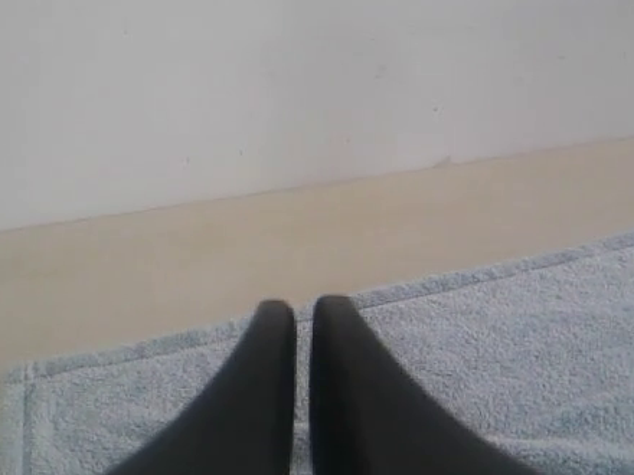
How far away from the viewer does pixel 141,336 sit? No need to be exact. About 503 millimetres.
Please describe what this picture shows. The picture shows a grey-blue towel spread on a light tan surface beside a plain white wall, with two dark gripper fingers in the foreground.
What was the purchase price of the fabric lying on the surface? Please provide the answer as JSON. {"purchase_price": null, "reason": "The price cannot be determined from the photo."}
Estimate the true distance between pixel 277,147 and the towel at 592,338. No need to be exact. About 346 millimetres.
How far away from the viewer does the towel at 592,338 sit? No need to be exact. About 482 millimetres.
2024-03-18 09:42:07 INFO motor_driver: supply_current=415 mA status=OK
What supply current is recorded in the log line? 415 mA
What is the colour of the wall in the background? White
